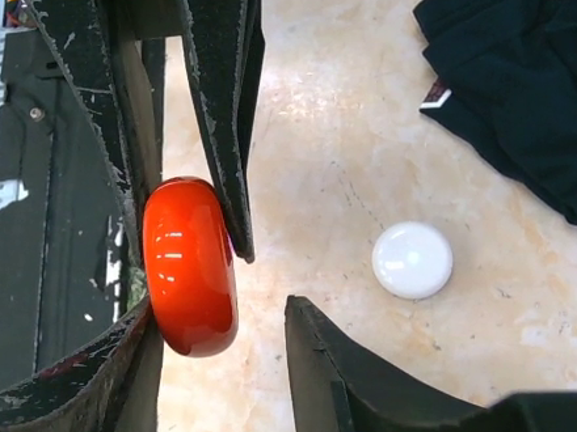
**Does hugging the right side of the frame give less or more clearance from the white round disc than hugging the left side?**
less

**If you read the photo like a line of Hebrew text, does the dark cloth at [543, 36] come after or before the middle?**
before

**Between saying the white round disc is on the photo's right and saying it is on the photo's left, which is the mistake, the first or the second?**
the second

